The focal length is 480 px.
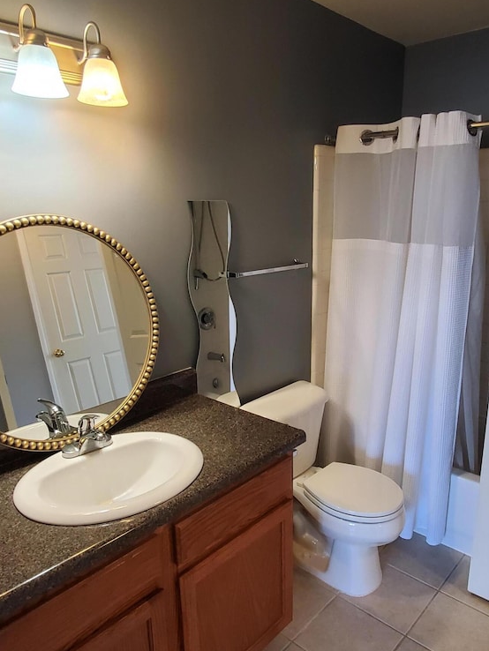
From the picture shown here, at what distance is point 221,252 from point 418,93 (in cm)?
150

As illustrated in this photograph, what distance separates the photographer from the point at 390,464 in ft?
6.95

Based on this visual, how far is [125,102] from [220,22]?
0.56 meters

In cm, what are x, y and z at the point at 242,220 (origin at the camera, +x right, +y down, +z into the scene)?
(-1, -40, 187)

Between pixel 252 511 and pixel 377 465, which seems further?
pixel 377 465

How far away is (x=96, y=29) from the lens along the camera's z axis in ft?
4.34

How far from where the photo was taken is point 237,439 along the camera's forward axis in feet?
4.59

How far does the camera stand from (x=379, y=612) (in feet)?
5.88

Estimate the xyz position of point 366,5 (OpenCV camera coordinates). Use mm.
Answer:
(497, -1298, 1982)

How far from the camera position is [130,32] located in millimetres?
1451

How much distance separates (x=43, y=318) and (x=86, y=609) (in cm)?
75

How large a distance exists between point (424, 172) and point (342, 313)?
672 mm

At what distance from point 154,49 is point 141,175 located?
379 mm

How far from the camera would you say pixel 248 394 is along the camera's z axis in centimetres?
203

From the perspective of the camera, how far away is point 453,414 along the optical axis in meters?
1.94

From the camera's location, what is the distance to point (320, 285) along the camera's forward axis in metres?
2.24

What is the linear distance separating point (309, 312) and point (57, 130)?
130 centimetres

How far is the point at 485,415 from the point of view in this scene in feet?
7.94

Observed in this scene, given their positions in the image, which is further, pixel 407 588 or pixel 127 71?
pixel 407 588

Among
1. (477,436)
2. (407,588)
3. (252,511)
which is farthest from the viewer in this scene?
(477,436)

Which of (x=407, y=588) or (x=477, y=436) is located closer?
(x=407, y=588)

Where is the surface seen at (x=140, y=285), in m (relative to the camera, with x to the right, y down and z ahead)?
(-0.33, -0.13, 1.53)

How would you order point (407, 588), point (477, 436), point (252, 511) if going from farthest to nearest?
point (477, 436)
point (407, 588)
point (252, 511)
